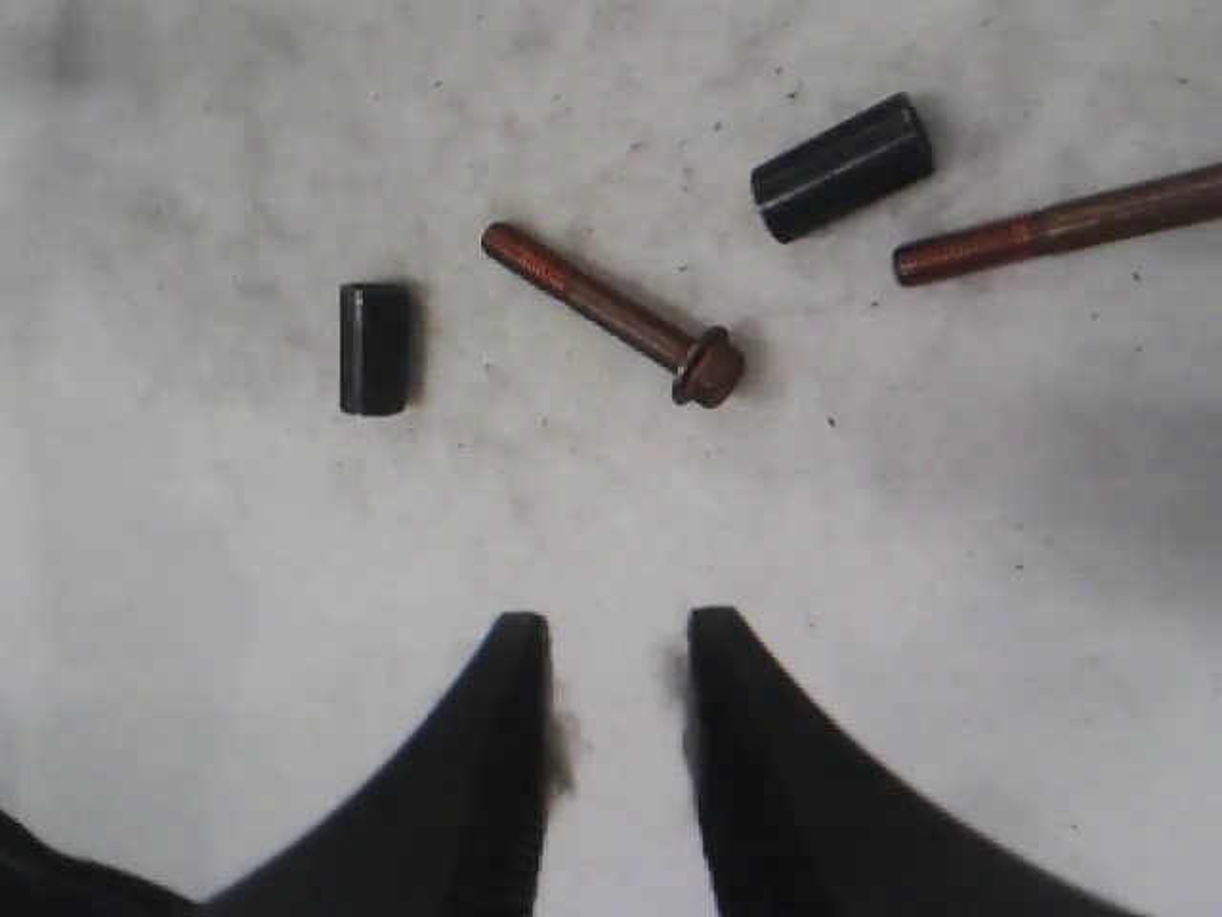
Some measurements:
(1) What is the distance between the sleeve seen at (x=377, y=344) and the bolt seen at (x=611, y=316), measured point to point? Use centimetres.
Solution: 6.9 centimetres
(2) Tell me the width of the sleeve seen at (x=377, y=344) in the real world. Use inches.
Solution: 0.8 inches
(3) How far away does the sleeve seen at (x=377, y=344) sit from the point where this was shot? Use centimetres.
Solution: 25.1 centimetres
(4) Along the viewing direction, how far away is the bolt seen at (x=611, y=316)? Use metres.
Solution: 0.224 metres
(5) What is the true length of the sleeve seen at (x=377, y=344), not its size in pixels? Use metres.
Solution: 0.036 metres
